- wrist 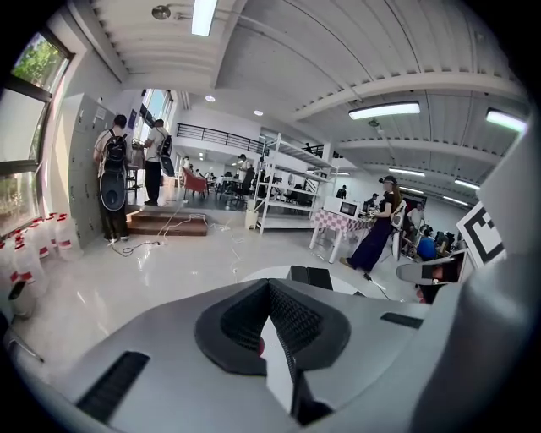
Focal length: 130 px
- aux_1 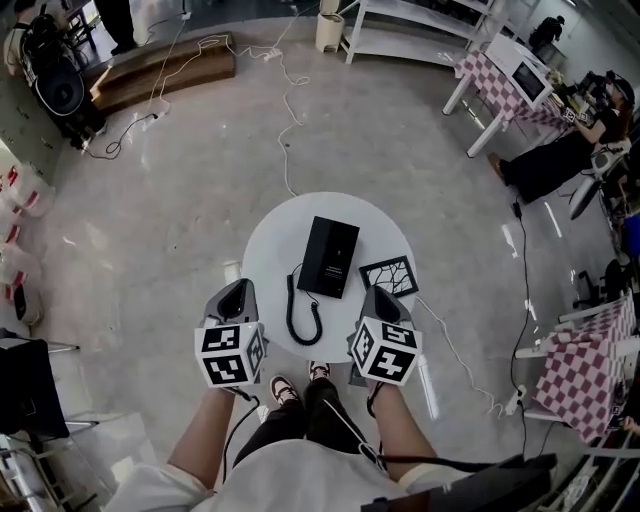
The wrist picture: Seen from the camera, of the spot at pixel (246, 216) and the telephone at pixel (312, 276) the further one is the spot at pixel (246, 216).
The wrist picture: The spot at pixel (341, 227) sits 1.73 meters from the camera.
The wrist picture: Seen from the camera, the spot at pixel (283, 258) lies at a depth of 1.85 meters.
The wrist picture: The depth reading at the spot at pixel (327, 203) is 2.01 meters.
